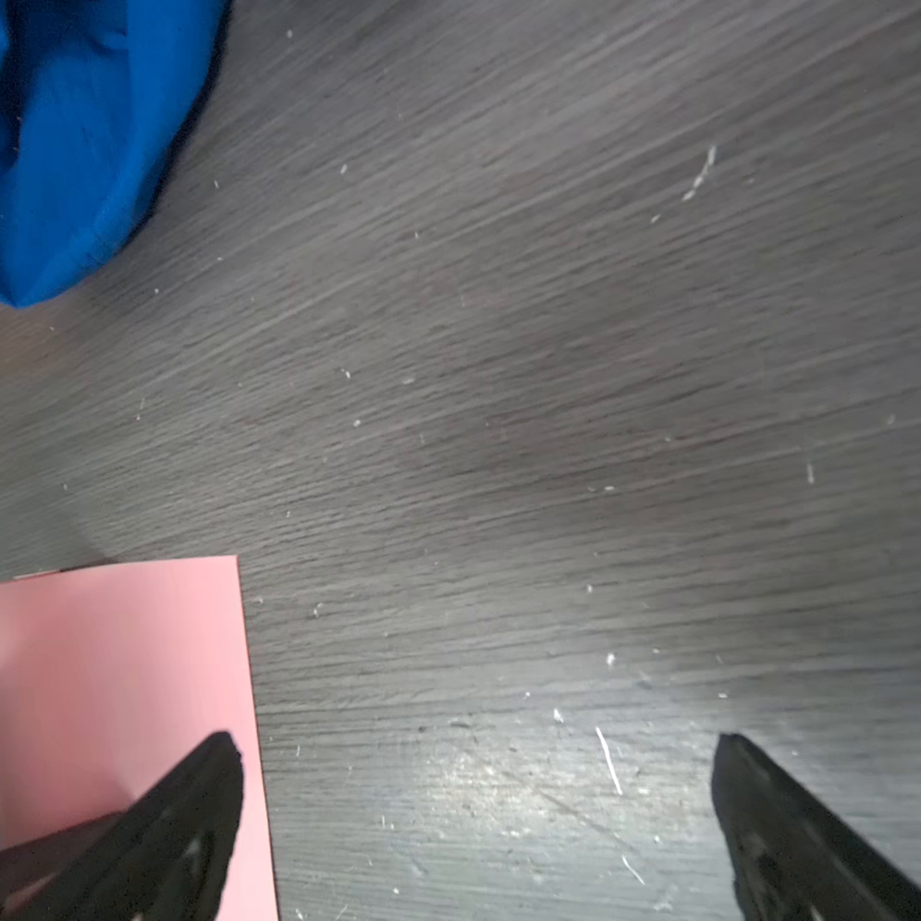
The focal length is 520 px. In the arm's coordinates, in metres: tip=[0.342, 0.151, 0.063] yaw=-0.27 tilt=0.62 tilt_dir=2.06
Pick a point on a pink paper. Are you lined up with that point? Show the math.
Pink paper: pixel (107, 650)
Spot straight below the gripper: (552, 662)
Gap right in the image ≈ -0.187 m
Gap up in the image ≈ -0.024 m, ignoring height (the point only appears above the landing spot because of the viewpoint)
Image right, in the arm's axes = (cos(yaw), sin(yaw)) = (cos(-0.27), sin(-0.27)) = (0.964, -0.267)
Image up, in the arm's axes = (-sin(yaw), cos(yaw)) = (0.267, 0.964)
Move = gap right * image right + gap up * image up = -0.187 * (0.964, -0.267) + (-0.024) * (0.267, 0.964) = (-0.187, 0.027) m
New position = tip + move = (0.342, 0.151) + (-0.187, 0.027) = (0.155, 0.178) m
Length of the move = sqrt((-0.187)^2 + 0.027^2) = 0.189 m
Lined up (within 0.02 m)? 0.189 >= 0.02, so no
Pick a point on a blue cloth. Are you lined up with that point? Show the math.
Blue cloth: pixel (35, 97)
Spot straight below the gripper: (552, 662)
Gap right in the image ≈ -0.154 m
Gap up in the image ≈ 0.157 m
Image right, in the arm's axes = (cos(yaw), sin(yaw)) = (cos(-0.27), sin(-0.27)) = (0.964, -0.267)
Image up, in the arm's axes = (-sin(yaw), cos(yaw)) = (0.267, 0.964)
Move = gap right * image right + gap up * image up = -0.154 * (0.964, -0.267) + 0.157 * (0.267, 0.964) = (-0.107, 0.192) m
New position = tip + move = (0.342, 0.151) + (-0.107, 0.192) = (0.235, 0.343) m
Length of the move = sqrt((-0.107)^2 + 0.192^2) = 0.220 m
Lined up (within 0.02 m)? 0.220 >= 0.02, so no
